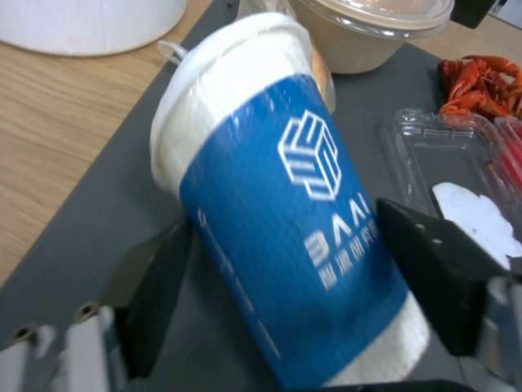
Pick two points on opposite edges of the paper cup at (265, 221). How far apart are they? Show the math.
Real span ≈ 7.1 cm
Opposite edges: (206, 246), (360, 183)
Apparent span = sqrt((360 - 206)^2 + (246 - 183)^2) = 166 px
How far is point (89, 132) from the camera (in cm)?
17.3
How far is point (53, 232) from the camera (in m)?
0.14
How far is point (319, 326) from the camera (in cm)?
10.0
